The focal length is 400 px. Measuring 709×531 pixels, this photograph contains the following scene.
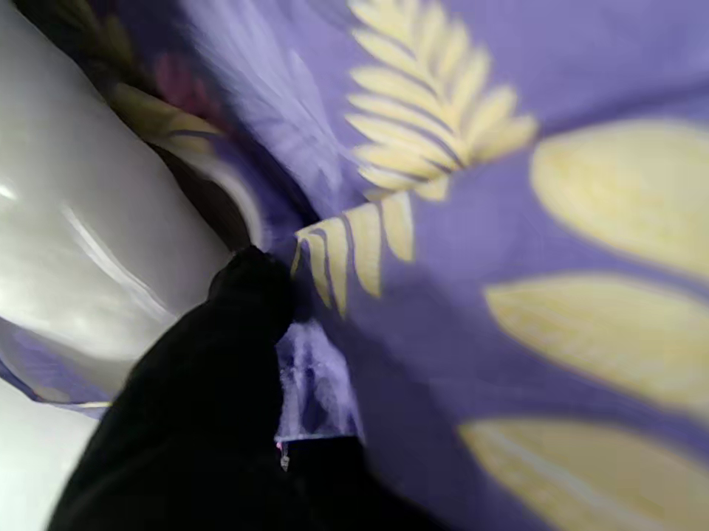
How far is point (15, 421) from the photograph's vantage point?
52.9cm

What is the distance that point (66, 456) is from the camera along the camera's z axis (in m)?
0.508

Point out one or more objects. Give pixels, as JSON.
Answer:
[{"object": "blue fabric", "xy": [525, 221]}, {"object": "white pillow", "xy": [8, 185]}]

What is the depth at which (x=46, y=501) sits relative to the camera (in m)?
0.488

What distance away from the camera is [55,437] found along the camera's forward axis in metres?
0.519

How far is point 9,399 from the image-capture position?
543 mm

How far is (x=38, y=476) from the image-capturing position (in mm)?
499
